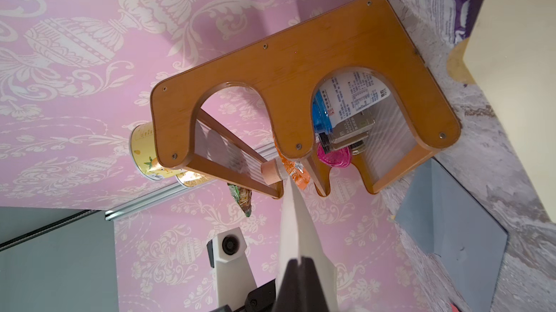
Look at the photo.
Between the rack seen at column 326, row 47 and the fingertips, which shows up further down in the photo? The fingertips
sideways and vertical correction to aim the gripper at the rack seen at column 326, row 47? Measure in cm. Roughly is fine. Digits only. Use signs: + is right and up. [+3, +5]
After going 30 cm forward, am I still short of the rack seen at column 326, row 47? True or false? False
